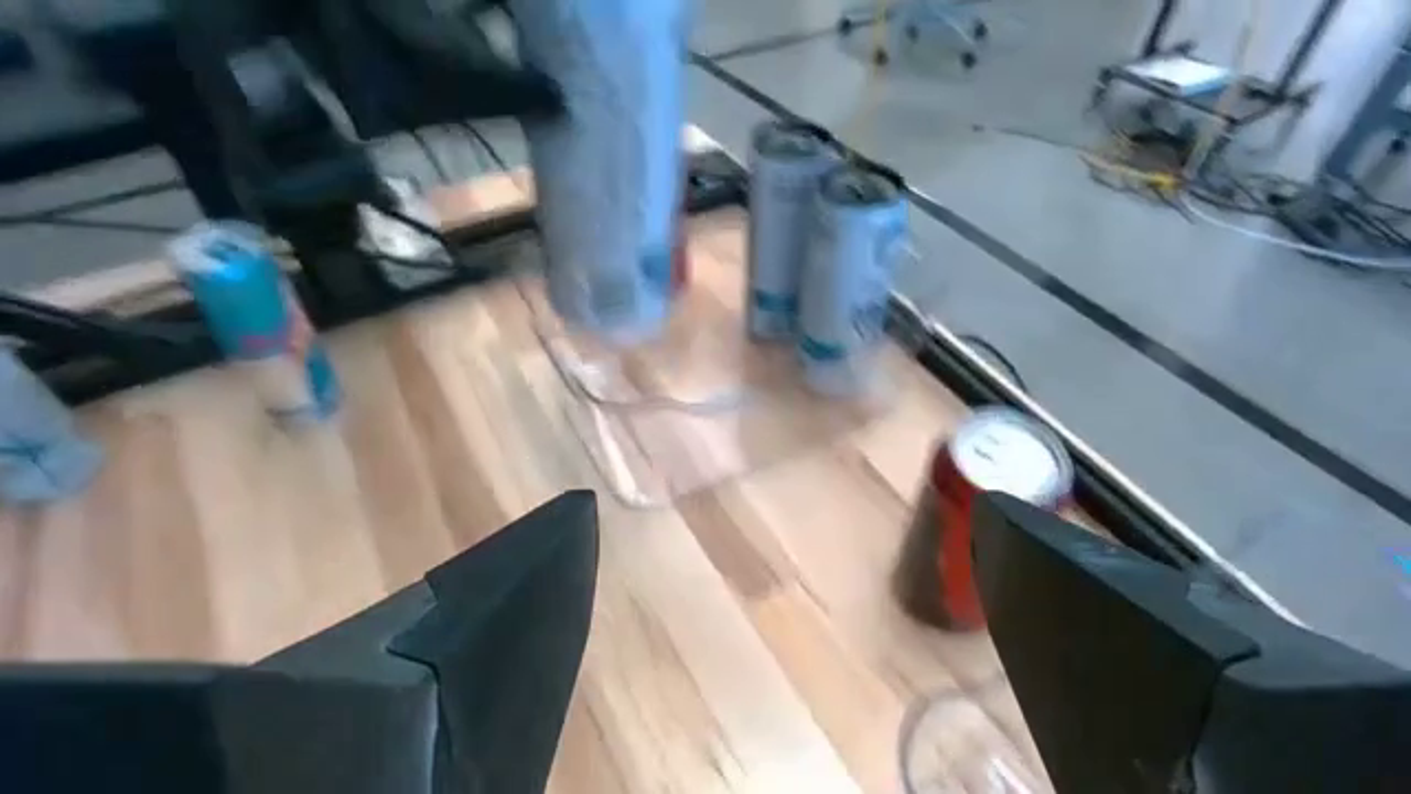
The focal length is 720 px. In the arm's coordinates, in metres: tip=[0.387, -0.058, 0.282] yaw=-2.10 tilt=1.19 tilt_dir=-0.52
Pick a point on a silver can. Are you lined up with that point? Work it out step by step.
Silver can: at (790, 146)
Going straight down, the gripper lands: below the image
Offset right in the image ≈ 0.036 m
Offset up in the image ≈ 0.388 m
Image right, in the arm's axes = (cos(yaw), sin(yaw)) = (cos(-2.10), sin(-2.10)) = (-0.505, -0.863)
Image up, in the arm's axes = (-sin(yaw), cos(yaw)) = (0.863, -0.505)
Move = offset right × image right + offset up × image up = 0.036 × (-0.505, -0.863) + 0.388 × (0.863, -0.505) = (0.317, -0.227) m
Goal = tip + move = (0.387, -0.058) + (0.317, -0.227) = (0.704, -0.285) m
Distance to move = √(0.317² + (-0.227)²) = 0.390 m
Lined up (within 0.02 m)? 0.390 ≥ 0.02, so no
